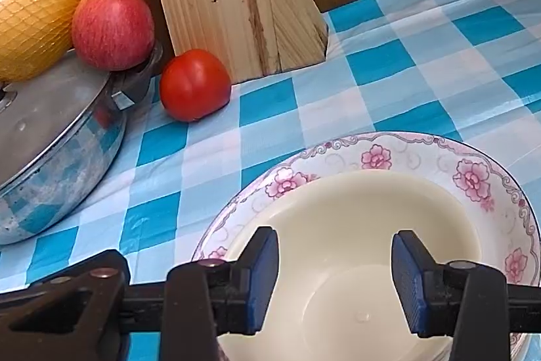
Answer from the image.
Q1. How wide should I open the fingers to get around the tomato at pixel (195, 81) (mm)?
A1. 68 mm, roughly.

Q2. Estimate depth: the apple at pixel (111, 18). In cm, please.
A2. Close to 38.9 cm.

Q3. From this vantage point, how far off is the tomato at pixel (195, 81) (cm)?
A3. It's roughly 43.3 cm from the lens.

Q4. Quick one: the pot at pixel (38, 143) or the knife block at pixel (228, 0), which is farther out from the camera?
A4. I think the knife block.

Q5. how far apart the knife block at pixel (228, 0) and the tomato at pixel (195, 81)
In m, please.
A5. It comes to 0.081 m.

